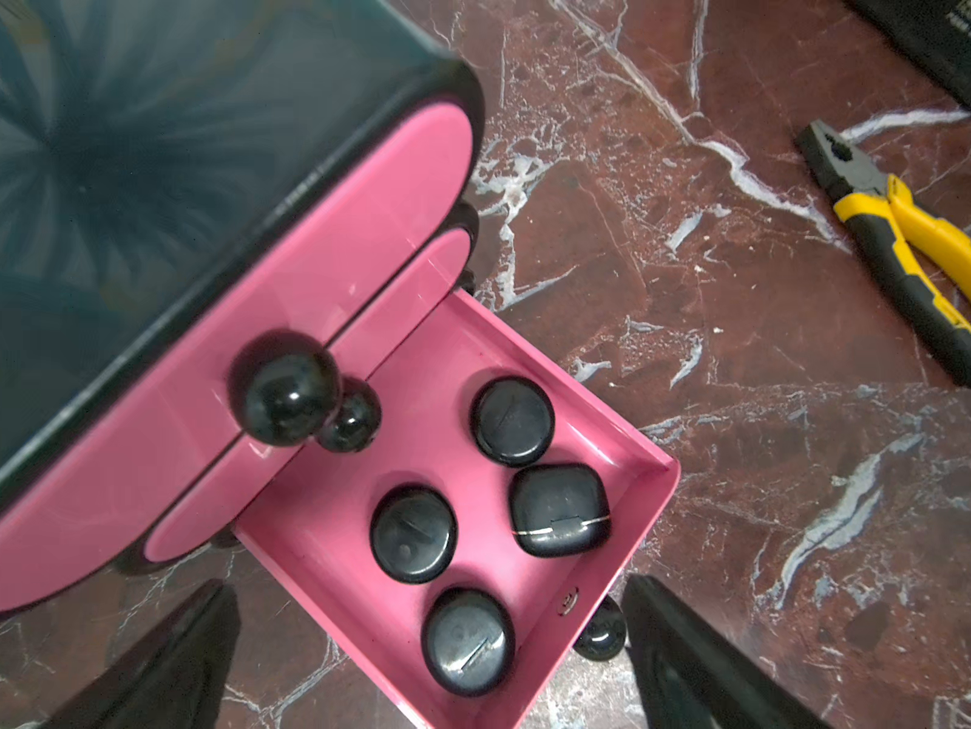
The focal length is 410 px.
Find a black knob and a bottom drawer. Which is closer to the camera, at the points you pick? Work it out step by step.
Black knob: pixel (285, 378), depth ≈ 10.3 cm
Bottom drawer: pixel (301, 527), depth ≈ 23.8 cm
Depths: 10.3 < 23.8
Closer to the camera: black knob
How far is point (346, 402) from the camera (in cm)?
16.3
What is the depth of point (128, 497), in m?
0.11
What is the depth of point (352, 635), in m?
0.20
